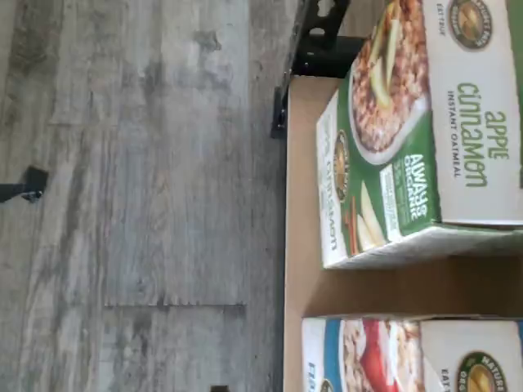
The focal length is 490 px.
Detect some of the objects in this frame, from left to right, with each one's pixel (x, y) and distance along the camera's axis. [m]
1. black metal shelf frame: [316, 49]; 0.408 m
2. blue white oatmeal box: [339, 354]; 0.282 m
3. green oatmeal box: [419, 153]; 0.217 m

